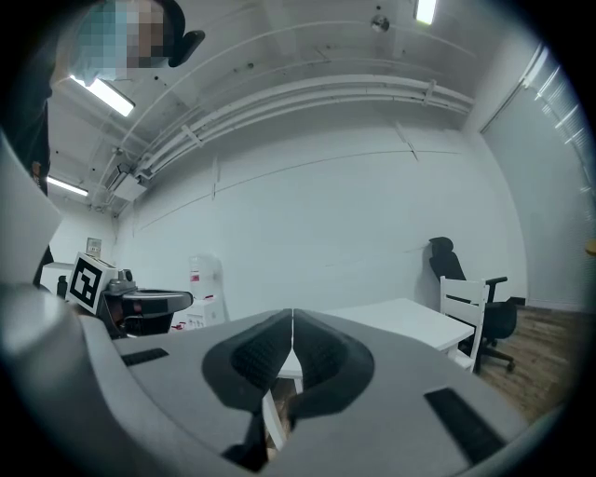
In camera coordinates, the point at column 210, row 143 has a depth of 184.7 centimeters.
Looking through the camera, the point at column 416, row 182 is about 113.6 centimeters away.
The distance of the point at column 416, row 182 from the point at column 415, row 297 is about 113.3 centimeters.
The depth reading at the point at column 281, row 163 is 148.0 centimeters.
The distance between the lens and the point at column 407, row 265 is 104.3 centimeters.
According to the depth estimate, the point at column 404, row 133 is 125.3 centimeters from the camera.
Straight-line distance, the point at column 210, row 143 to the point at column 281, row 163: 146.1 centimeters.
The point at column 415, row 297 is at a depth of 97.4 centimeters.
